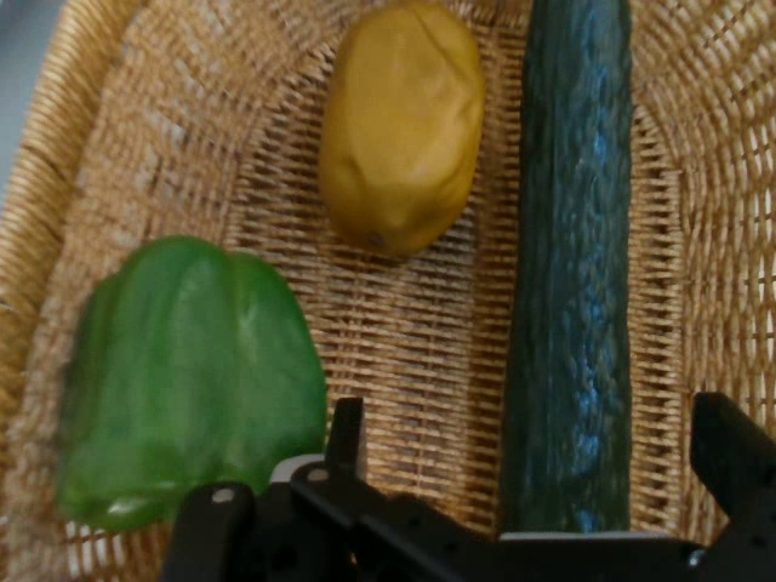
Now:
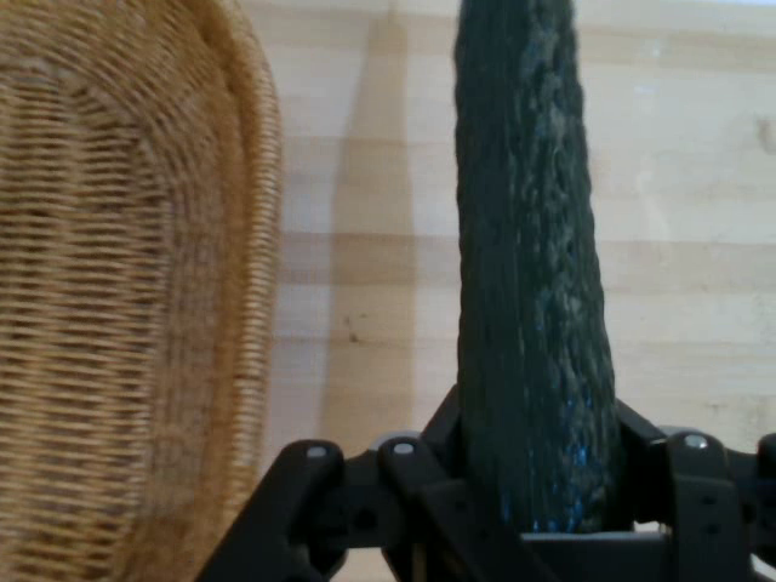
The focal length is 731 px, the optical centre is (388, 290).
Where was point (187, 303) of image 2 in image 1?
[712, 287]
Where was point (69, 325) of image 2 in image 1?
hidden
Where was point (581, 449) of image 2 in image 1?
moved
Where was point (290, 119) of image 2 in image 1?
out of view
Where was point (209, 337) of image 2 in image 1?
[749, 327]
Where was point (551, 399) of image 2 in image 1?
moved
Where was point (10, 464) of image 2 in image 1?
hidden
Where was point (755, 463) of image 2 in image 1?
on the gripper
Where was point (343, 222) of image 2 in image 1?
out of view
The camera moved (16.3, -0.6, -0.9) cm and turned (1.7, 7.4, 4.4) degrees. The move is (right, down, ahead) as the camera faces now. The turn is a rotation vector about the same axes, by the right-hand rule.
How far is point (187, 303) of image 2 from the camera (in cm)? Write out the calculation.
Match in image 1: (712, 287)
Lens distortion: small
Corrected for the turn = (712, 287) rotated by (-1.7, -7.4, -4.4) degrees = (604, 288)
Disparity in x = 604 - 187 = 417 px
Pixels from centre = 604 - 388 = 216 px
Depth = (focal length × move right - pixels from centre × move ahead) / disparity = (731 × 16.3 - 216 × (-0.9)) / 417 = (11915.3 - (-194.4)) / 417 = 12109.7 / 417 = 29.0 cm
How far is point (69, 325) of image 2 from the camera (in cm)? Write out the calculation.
Match in image 1: hidden, so can't triangulate
Depth ≈ 28.8 cm
